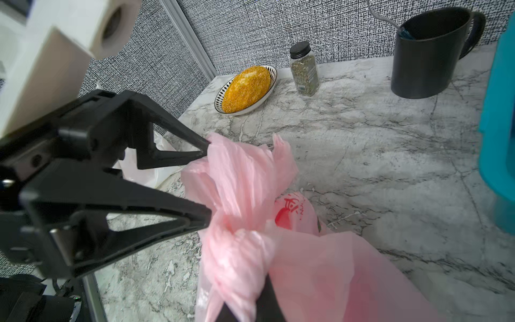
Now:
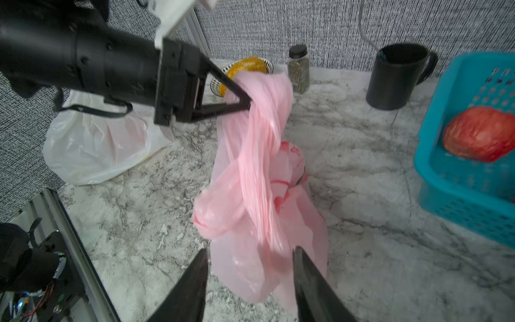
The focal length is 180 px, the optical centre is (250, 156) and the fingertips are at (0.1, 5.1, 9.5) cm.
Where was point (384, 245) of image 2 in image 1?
[449, 289]
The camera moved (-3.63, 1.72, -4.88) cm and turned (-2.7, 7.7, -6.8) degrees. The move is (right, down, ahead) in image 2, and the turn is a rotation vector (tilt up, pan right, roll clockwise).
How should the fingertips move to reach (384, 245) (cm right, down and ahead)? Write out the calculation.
In image 1: (449, 289)
Lens distortion: small
Corrected for the turn = (449, 289) rotated by (2.7, -7.7, 6.8) degrees = (384, 280)
Parallax in y = 280 - 245 = 35 px
Pixels from centre = 280 - 156 = 124 px
Depth = (focal length * move down - pixels from centre * move ahead) / parallax = (180 * 1.72 - 124 * (-4.88)) / 35 = (309.6 - (-605.12)) / 35 = 914.72 / 35 = 26.1 cm
Right of the camera ≈ 19.5 cm
Down from the camera ≈ 12.1 cm
From the fingertips = (right, down, depth) - fingertips = (19.5, 12.1, 26.1) - (0.1, 5.1, 9.5) = (19.4, 7.0, 16.6) cm
Between the fingers? no
